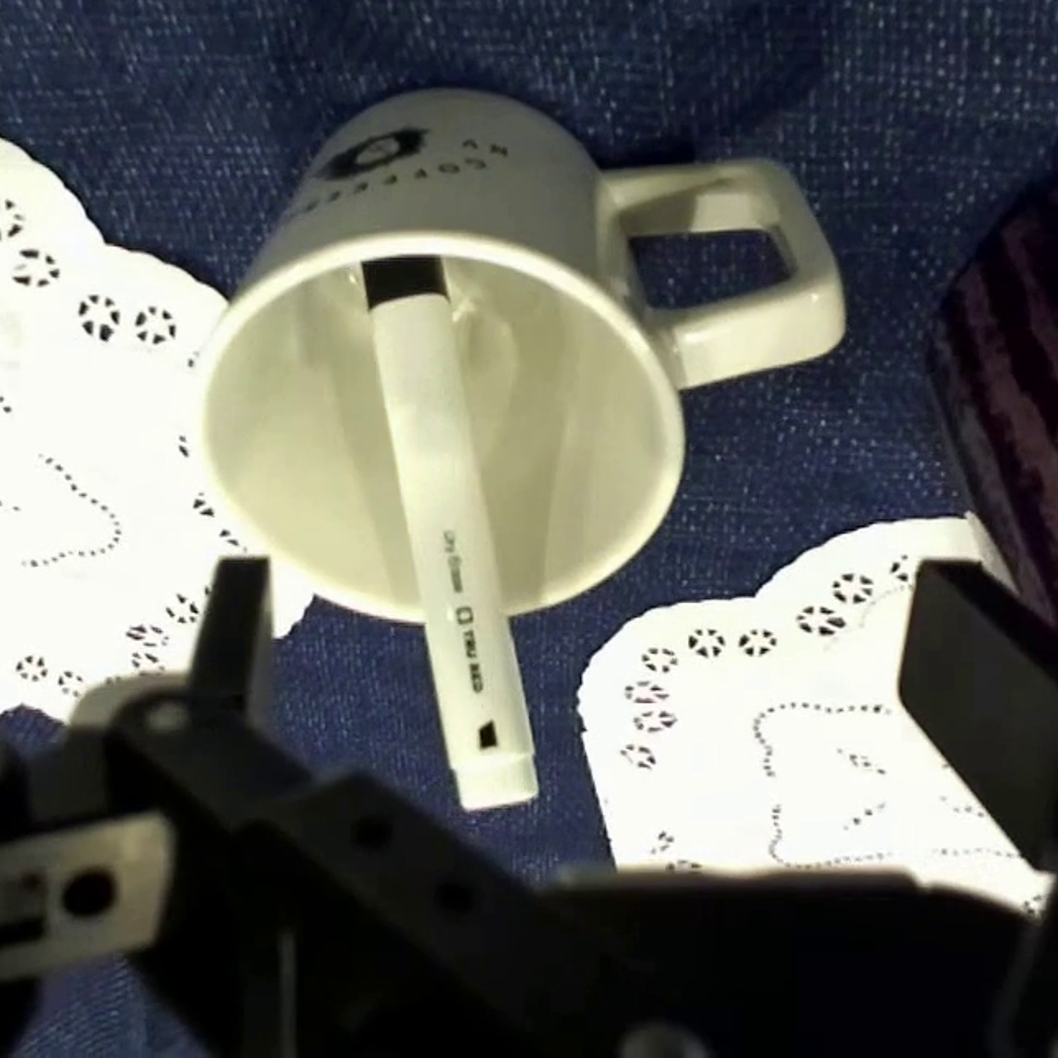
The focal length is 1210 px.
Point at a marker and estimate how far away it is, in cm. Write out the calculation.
Position in the image: (449, 516)
Edges: (410, 541), (491, 526)
Apparent size = sqrt((491 - 410)^2 + (541 - 526)^2) = 82 px
Actual size ≈ 1.7 cm
Distance from the camera = focal length * actual size / apparent size = 1210 * 1.7 / 82 = 25.1 cm
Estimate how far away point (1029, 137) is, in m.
0.269
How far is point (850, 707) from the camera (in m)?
0.399
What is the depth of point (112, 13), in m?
0.268
